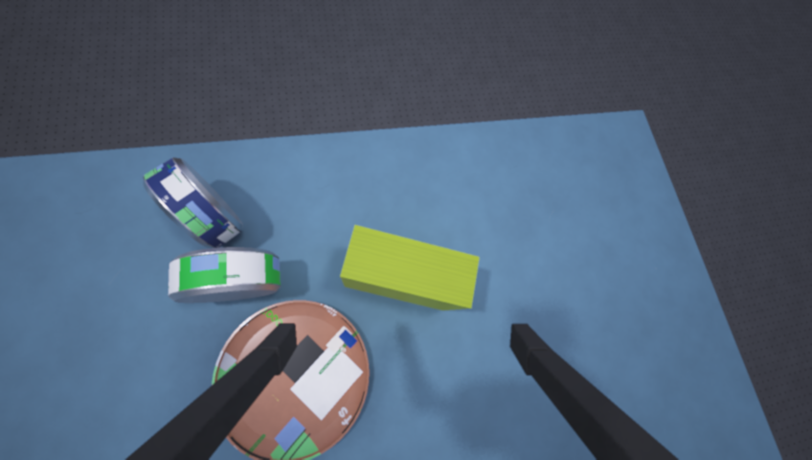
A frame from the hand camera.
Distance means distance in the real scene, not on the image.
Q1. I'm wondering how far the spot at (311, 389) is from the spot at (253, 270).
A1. 5.2 in

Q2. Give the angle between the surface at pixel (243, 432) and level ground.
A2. 27 degrees

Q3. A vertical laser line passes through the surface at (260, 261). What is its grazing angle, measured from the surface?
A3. 36 degrees

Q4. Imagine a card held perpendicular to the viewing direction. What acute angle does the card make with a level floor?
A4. 17 degrees

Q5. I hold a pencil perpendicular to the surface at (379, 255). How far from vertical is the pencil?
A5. 0 degrees

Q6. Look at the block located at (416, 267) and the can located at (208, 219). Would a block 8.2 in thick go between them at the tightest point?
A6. no

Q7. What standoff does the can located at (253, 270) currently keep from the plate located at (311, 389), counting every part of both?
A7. 0.4 in

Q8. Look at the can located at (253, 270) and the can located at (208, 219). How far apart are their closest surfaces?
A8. 0.4 in

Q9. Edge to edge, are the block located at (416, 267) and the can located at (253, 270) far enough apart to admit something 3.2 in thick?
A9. no

